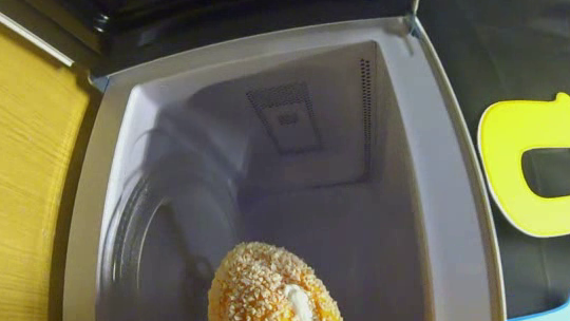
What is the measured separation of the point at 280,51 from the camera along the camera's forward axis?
0.207m

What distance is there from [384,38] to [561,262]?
555 millimetres

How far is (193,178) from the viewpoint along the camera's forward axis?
0.280 metres

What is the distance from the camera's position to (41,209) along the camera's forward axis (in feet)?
0.567

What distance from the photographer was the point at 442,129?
0.152m

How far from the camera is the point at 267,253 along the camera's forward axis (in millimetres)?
131

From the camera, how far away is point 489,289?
0.111 meters

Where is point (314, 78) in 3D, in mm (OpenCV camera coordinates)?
(21, -66, 234)

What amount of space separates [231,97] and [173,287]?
0.166 m

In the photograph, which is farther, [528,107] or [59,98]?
[528,107]

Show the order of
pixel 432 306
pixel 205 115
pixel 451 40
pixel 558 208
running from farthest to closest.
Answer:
pixel 451 40 → pixel 558 208 → pixel 205 115 → pixel 432 306

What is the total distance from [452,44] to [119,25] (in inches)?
23.02

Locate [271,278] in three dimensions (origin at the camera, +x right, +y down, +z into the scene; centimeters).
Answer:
(-0.5, 5.0, 11.9)

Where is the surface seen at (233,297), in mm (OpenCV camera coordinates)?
(-19, 57, 114)

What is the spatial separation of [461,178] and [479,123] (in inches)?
19.26

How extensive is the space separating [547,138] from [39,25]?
72.3cm

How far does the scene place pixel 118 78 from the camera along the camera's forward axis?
0.226m

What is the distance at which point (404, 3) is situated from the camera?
0.180 metres

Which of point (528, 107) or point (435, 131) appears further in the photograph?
point (528, 107)

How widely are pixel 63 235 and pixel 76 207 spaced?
0.097 ft

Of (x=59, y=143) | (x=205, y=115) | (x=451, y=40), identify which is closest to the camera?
(x=59, y=143)

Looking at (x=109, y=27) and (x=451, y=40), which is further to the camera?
(x=451, y=40)

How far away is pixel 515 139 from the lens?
1.668 feet
